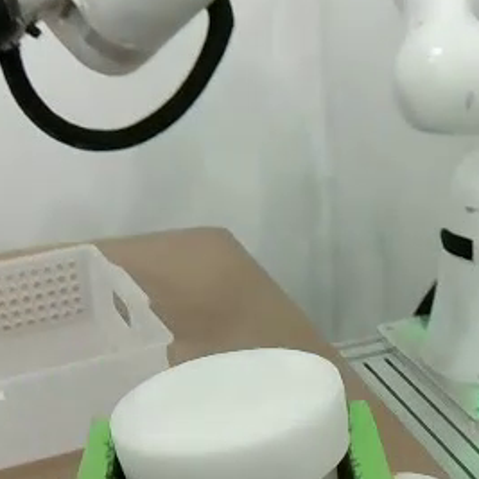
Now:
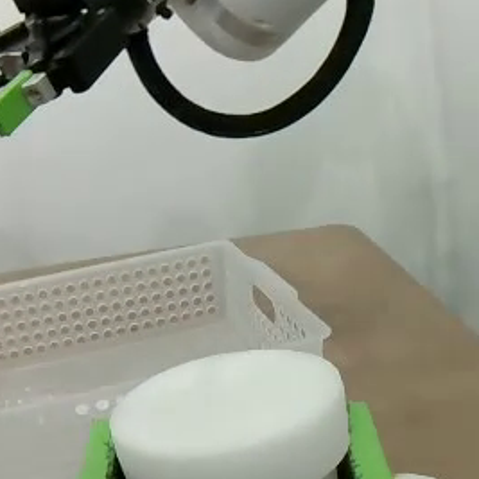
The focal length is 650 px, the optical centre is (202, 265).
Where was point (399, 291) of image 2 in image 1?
[258, 294]
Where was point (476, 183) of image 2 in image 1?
[359, 182]
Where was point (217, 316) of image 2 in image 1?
[84, 317]
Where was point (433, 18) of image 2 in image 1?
[322, 22]
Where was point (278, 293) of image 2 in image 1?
[133, 299]
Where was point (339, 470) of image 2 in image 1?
on the gripper
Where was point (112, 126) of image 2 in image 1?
[3, 120]
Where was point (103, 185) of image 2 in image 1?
out of view
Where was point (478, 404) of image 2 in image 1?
hidden
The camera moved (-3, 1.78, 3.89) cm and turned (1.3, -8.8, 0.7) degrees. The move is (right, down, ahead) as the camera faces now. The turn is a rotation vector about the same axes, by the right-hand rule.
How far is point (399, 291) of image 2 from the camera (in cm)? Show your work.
In image 1: (258, 294)
Lens distortion: too large to triangulate
Estimated depth ≈ 59.6 cm
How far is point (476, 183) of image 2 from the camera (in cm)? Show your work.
In image 1: (359, 182)
Lens distortion: too large to triangulate
Estimated depth ≈ 134.0 cm
